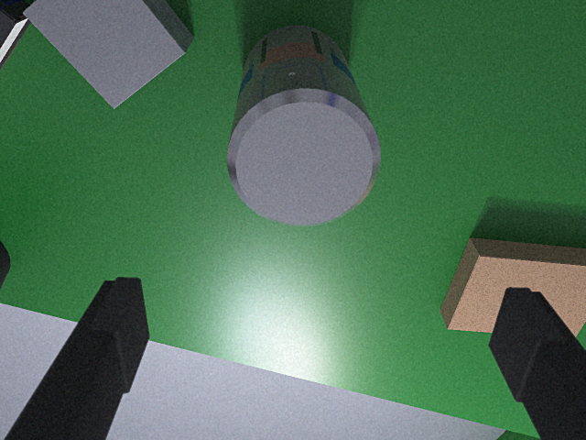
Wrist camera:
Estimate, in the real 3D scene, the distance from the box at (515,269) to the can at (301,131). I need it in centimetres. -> 24.9 centimetres
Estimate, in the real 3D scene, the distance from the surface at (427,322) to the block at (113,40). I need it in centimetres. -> 33.3 centimetres
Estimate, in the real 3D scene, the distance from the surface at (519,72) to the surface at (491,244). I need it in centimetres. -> 13.1 centimetres
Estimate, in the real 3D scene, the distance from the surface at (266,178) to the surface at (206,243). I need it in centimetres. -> 18.1 centimetres
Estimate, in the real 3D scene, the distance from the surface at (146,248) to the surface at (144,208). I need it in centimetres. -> 3.7 centimetres
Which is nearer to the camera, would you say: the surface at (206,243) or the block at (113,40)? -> the block at (113,40)
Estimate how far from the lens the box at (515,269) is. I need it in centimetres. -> 36.7 centimetres
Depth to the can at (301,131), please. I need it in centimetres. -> 19.5 centimetres
